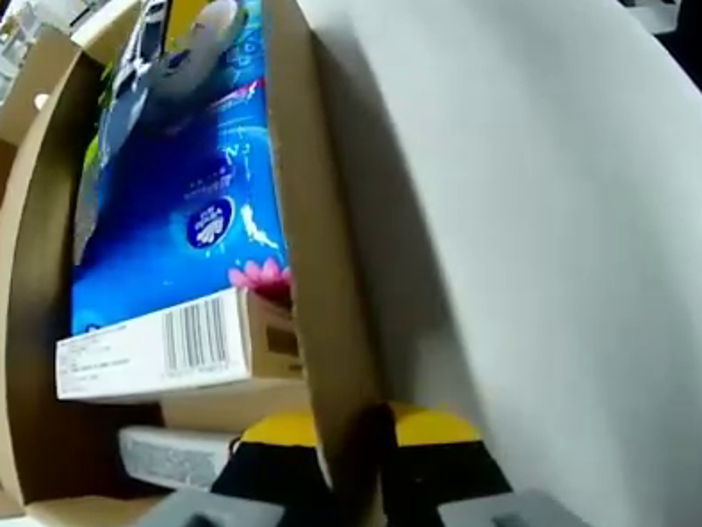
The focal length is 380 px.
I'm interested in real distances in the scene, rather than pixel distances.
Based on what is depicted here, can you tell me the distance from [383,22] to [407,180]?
12.9 centimetres

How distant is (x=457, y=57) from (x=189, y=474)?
257 millimetres

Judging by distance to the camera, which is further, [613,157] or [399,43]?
[399,43]

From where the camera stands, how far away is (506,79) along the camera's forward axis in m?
0.176

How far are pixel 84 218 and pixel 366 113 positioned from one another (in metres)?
0.170

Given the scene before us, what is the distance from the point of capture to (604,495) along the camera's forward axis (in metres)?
0.108

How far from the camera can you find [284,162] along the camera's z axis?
0.345ft

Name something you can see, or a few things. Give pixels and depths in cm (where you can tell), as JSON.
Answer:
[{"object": "barcoded carton", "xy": [157, 344], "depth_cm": 11.6}, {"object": "bench", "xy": [558, 237], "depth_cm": 14.7}, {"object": "soft pack", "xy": [180, 210], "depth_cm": 14.4}, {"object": "shoe box", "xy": [6, 344]}]

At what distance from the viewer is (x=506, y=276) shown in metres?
0.150

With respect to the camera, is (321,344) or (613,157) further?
(613,157)

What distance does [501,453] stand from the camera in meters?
0.130

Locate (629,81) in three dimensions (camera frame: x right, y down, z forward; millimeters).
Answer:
(161, -101, 151)

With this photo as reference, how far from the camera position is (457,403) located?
14.3 centimetres

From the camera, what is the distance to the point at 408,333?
157mm

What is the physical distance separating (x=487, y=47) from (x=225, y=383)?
0.218 m

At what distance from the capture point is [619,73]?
0.155 metres

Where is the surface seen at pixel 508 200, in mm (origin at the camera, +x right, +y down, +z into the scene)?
(72, -28, 159)

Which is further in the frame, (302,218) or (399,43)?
(399,43)
